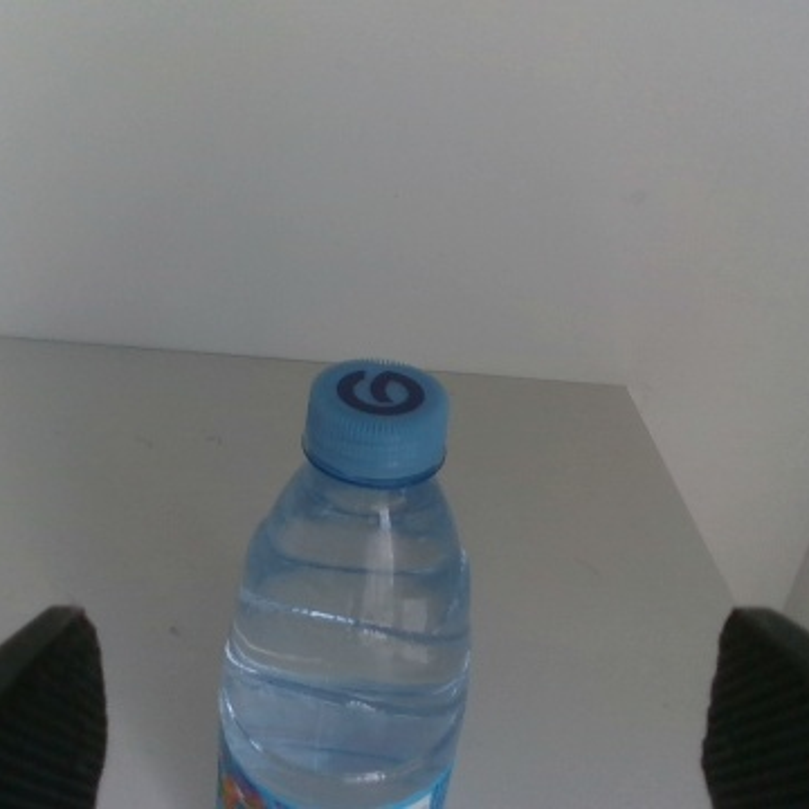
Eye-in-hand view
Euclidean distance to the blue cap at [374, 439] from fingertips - 9.3cm
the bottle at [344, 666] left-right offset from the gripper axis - left: 1.0cm
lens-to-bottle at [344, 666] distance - 23.4cm
